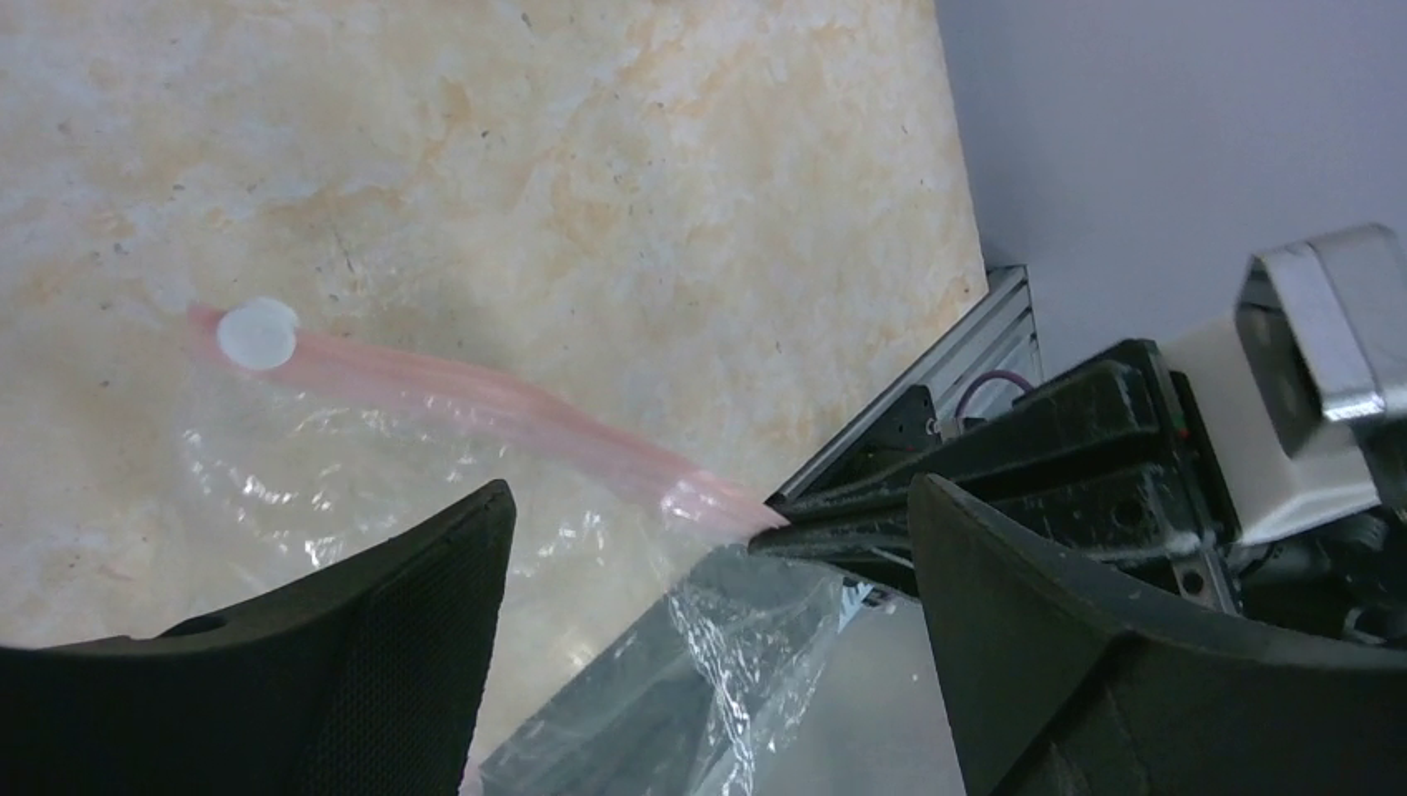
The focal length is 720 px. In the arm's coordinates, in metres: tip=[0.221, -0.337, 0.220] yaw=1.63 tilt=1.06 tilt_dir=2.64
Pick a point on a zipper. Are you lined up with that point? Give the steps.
Zipper: at (500, 400)
Where the gripper would land if lowered straight down: (374, 430)
Offset right in the image ≈ 0.055 m
Offset up in the image ≈ 0.011 m
Image right, in the arm's axes = (cos(yaw), sin(yaw)) = (cos(1.63), sin(1.63)) = (-0.059, 0.998)
Image up, in the arm's axes = (-sin(yaw), cos(yaw)) = (-0.998, -0.059)
Move = offset right · image right + offset up · image up = 0.055 · (-0.059, 0.998) + 0.011 · (-0.998, -0.059) = (-0.014, 0.054) m
New position = tip + move = (0.221, -0.337) + (-0.014, 0.054) = (0.207, -0.283) m
Distance to move = √((-0.014)² + 0.054²) = 0.056 m
Lined up (within 0.02 m)? 0.056 ≥ 0.02, so no
